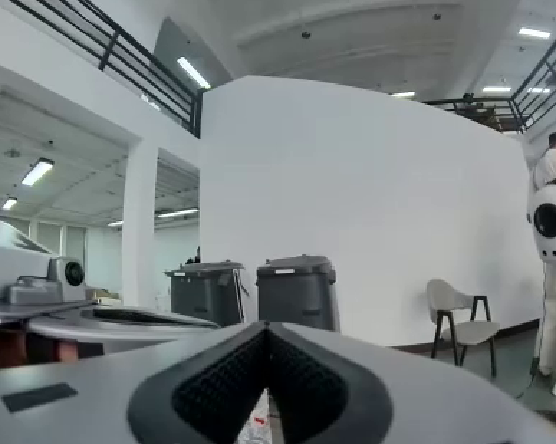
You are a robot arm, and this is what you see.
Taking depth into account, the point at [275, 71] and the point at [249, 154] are 13.0 ft apart.
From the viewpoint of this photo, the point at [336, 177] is 6.9 ft away.
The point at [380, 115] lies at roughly 6.6 ft from the camera.
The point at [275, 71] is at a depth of 15.9 ft.
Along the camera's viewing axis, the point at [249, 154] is 7.9 ft out.
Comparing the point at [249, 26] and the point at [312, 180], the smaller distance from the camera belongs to the point at [312, 180].
